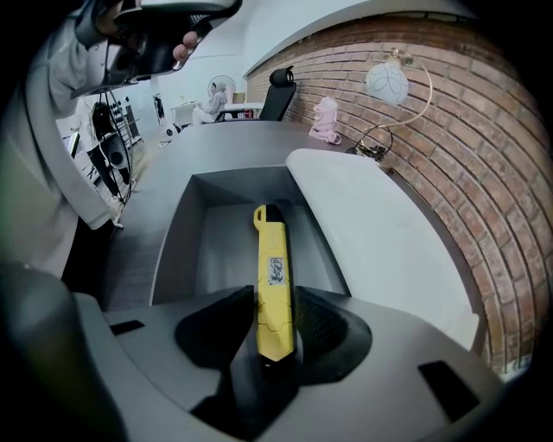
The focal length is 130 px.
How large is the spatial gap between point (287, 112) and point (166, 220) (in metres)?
1.462

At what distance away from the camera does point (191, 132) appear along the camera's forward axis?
438mm

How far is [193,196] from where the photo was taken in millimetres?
135

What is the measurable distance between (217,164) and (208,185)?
15.3 centimetres

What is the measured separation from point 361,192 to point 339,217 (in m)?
0.046

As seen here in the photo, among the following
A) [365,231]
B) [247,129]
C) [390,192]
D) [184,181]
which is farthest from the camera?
[247,129]

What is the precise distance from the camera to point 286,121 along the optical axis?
1.136 meters

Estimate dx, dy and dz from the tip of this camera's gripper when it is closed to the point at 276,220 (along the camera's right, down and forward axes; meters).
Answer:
(0.011, -0.055, 0.015)

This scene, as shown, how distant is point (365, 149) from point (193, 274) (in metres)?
0.564

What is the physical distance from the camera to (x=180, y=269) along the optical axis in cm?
9.5

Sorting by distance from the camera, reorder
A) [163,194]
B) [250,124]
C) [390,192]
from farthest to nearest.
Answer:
[250,124]
[163,194]
[390,192]

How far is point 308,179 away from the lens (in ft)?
0.373

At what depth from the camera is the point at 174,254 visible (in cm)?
9.2

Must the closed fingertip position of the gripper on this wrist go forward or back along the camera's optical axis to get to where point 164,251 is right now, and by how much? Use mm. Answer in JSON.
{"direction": "back", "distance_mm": 26}

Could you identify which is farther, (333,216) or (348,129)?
(348,129)

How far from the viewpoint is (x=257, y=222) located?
0.122 meters

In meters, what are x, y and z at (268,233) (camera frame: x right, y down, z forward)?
(-0.004, 0.010, 0.117)

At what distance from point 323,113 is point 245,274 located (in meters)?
0.681

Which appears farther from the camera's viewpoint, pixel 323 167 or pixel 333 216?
pixel 323 167

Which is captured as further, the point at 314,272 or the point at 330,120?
the point at 330,120

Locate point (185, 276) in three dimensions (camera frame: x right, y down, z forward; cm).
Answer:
(-7.9, 5.0, 10.1)

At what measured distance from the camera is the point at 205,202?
0.167 metres

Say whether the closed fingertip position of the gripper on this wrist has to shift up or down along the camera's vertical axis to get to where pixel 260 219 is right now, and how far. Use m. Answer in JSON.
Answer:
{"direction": "up", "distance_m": 0.055}

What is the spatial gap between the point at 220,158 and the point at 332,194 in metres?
0.286

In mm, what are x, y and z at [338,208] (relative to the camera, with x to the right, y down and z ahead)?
(52, -11, 97)

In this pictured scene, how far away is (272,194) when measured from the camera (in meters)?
0.175

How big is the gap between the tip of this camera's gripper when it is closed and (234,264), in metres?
0.041
